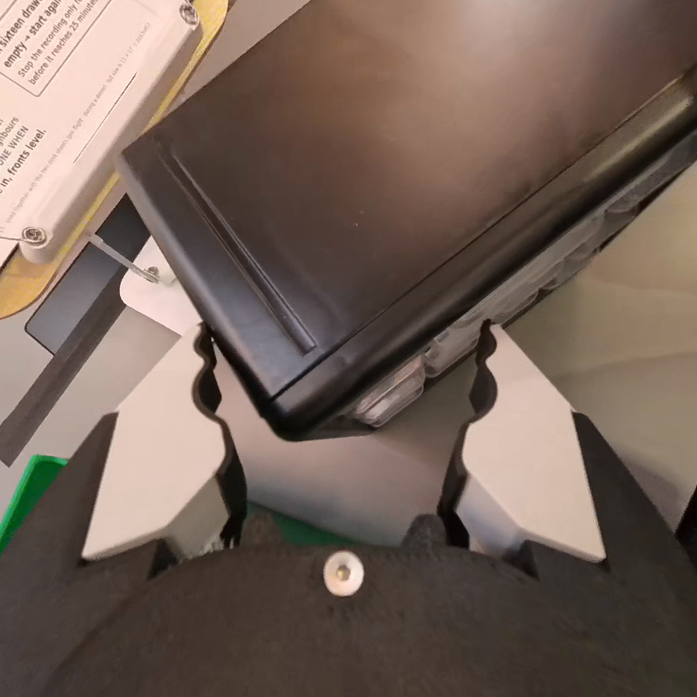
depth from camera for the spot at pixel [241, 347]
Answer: about 4.4 in
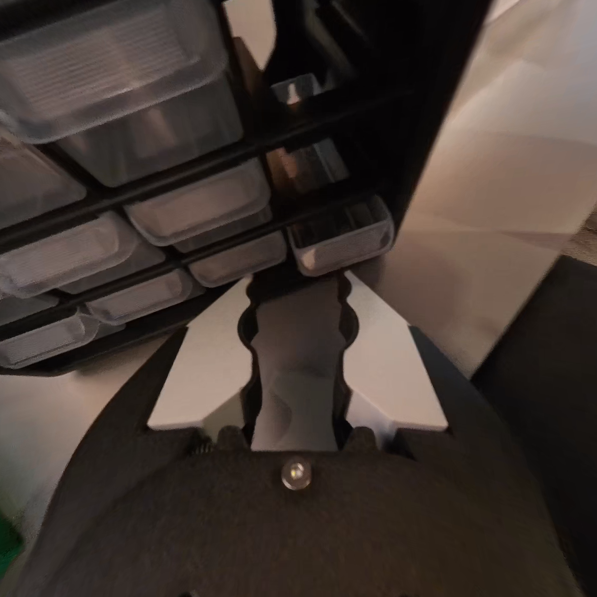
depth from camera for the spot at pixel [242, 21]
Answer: about 13.1 in
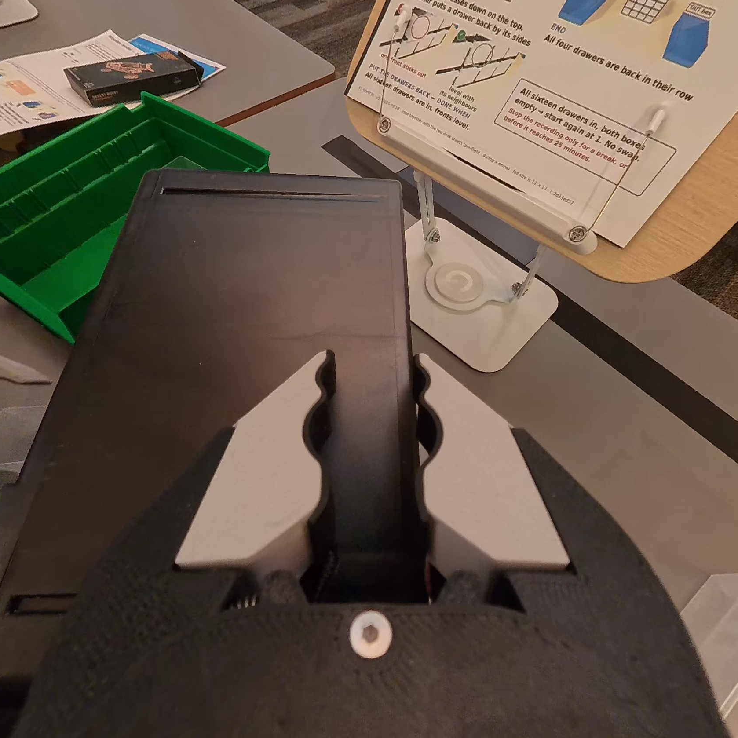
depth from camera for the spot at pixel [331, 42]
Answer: about 87.3 in
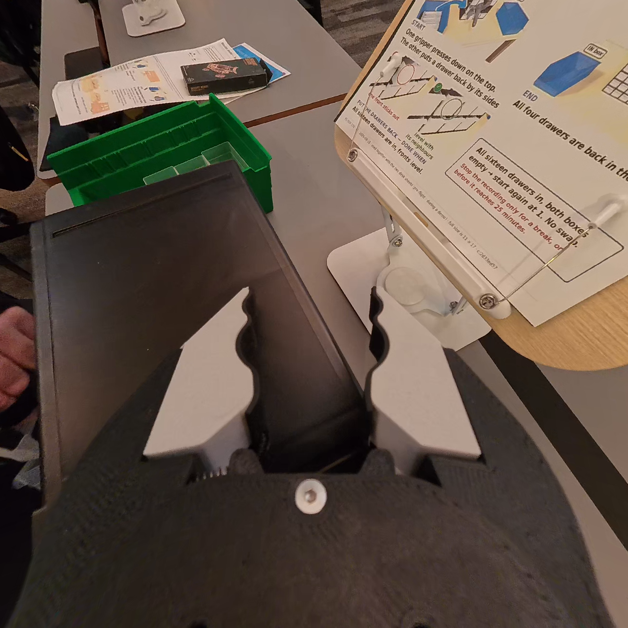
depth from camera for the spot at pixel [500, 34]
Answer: about 7.9 in
